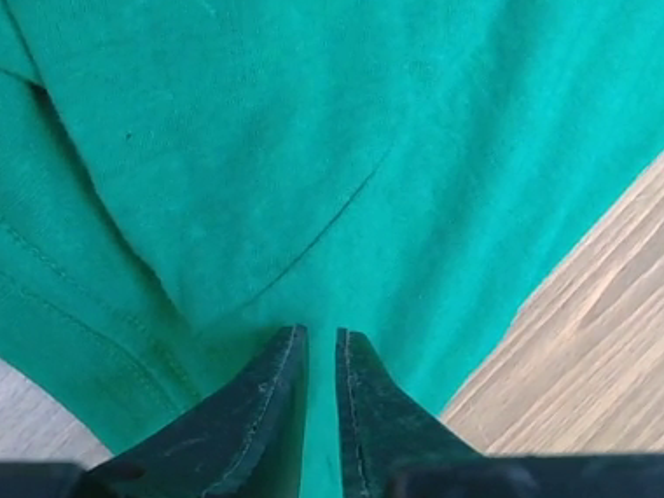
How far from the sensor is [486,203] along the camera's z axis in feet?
0.560

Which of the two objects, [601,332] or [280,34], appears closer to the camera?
[280,34]

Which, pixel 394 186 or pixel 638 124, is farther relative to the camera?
pixel 638 124

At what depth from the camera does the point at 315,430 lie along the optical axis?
169 millimetres

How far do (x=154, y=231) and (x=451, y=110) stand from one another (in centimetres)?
7.4

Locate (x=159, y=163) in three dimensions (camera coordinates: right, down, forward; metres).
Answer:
(-0.035, -0.017, 0.140)

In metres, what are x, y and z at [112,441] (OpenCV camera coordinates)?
(-0.052, 0.045, 0.161)

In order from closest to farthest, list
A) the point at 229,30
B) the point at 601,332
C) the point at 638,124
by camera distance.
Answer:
the point at 229,30 < the point at 638,124 < the point at 601,332

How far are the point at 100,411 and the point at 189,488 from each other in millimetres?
100

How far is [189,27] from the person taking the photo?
13.3 centimetres

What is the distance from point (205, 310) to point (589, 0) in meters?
0.117

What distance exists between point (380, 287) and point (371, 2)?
0.067m

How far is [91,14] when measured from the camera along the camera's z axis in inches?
4.96

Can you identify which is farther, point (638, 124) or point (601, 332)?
point (601, 332)

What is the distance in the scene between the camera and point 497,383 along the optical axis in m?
0.214

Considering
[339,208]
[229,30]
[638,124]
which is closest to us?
[229,30]

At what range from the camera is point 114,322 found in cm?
15.0

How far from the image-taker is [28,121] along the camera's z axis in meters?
0.130

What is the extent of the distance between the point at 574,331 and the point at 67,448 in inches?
6.10

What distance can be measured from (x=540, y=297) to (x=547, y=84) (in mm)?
71

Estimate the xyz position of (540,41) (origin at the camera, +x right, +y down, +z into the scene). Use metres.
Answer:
(0.049, -0.049, 0.160)

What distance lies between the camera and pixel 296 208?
152 mm

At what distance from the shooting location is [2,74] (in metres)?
0.126
